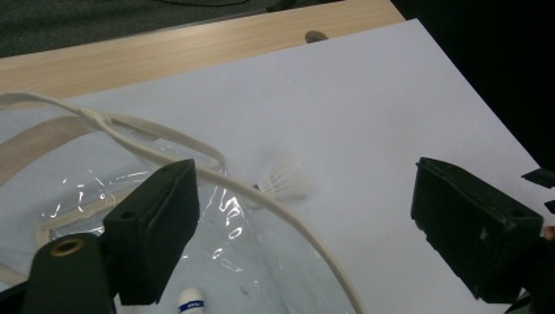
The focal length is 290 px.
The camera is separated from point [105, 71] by 401 millimetres.
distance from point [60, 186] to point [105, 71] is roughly 176 millimetres
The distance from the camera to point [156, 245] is 68 millimetres.
